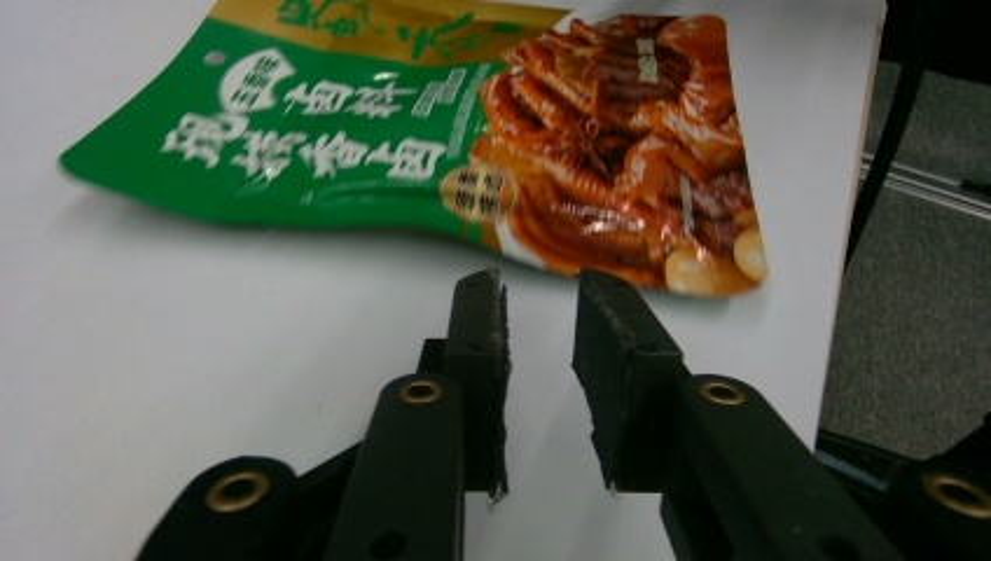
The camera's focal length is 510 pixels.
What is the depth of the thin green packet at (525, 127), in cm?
19.8
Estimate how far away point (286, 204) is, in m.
0.17
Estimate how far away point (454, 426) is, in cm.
6.5
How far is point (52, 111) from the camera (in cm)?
21.1
